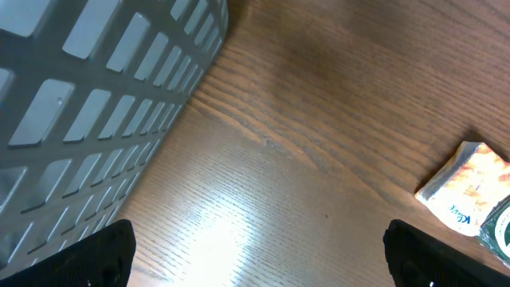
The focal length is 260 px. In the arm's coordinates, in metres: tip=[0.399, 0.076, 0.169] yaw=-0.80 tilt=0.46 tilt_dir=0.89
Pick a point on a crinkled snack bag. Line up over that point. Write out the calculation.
Crinkled snack bag: pixel (468, 187)
Spot straight below the gripper: (265, 175)
Offset right in the image ≈ 0.185 m
Offset up in the image ≈ -0.004 m
Image right, in the arm's axes = (cos(yaw), sin(yaw)) = (cos(-0.80), sin(-0.80)) = (0.697, -0.717)
Image up, in the arm's axes = (-sin(yaw), cos(yaw)) = (0.717, 0.697)
Move = offset right × image right + offset up × image up = 0.185 × (0.697, -0.717) + (-0.004) × (0.717, 0.697) = (0.126, -0.135) m
Target = tip + move = (0.399, 0.076) + (0.126, -0.135) = (0.525, -0.059) m
Distance to move = √(0.126² + (-0.135)²) = 0.185 m
Lined up already (within 0.02 m)? 0.185 ≥ 0.02, so no
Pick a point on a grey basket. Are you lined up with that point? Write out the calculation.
Grey basket: pixel (107, 59)
Spot straight below the gripper: (265, 175)
Offset right in the image ≈ -0.067 m
Offset up in the image ≈ 0.070 m
Image right, in the arm's axes = (cos(yaw), sin(yaw)) = (cos(-0.80), sin(-0.80)) = (0.697, -0.717)
Image up, in the arm's axes = (-sin(yaw), cos(yaw)) = (0.717, 0.697)
Move = offset right × image right + offset up × image up = -0.067 × (0.697, -0.717) + 0.070 × (0.717, 0.697) = (0.003, 0.097) m
Target = tip + move = (0.399, 0.076) + (0.003, 0.097) = (0.402, 0.173) m
Distance to move = √(0.003² + 0.097²) = 0.097 m
Lined up (within 0.02 m)? 0.097 ≥ 0.02, so no
